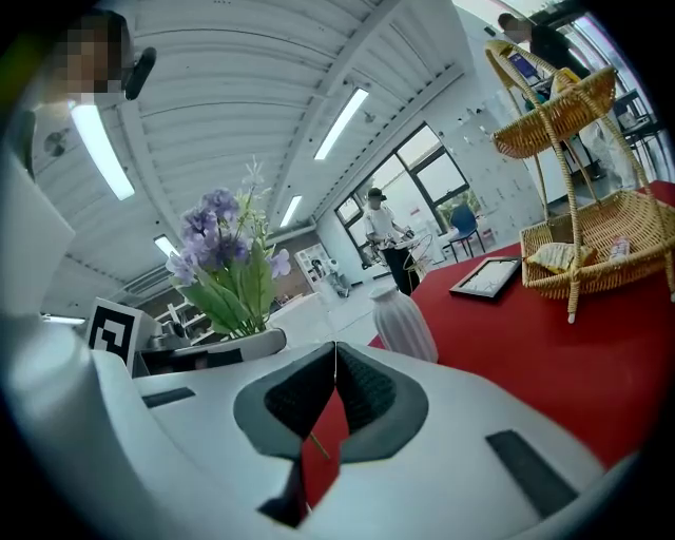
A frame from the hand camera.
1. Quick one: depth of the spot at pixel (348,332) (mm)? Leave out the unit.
2126
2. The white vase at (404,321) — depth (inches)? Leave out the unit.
6.6
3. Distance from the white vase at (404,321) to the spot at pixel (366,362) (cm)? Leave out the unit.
10.7
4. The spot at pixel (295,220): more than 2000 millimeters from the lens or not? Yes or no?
yes
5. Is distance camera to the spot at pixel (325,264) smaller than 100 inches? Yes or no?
no
